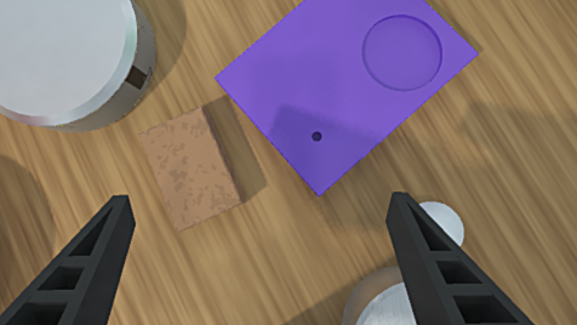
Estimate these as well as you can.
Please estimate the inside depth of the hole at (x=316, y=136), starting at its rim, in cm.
0.7
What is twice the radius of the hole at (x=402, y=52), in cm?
4.0
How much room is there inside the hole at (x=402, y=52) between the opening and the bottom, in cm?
0.4
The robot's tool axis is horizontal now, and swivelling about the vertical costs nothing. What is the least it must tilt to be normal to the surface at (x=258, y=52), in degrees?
90
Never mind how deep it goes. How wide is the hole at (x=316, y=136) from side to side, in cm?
0.5
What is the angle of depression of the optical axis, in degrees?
87
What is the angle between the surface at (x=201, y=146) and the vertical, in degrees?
90
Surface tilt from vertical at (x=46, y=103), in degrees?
90
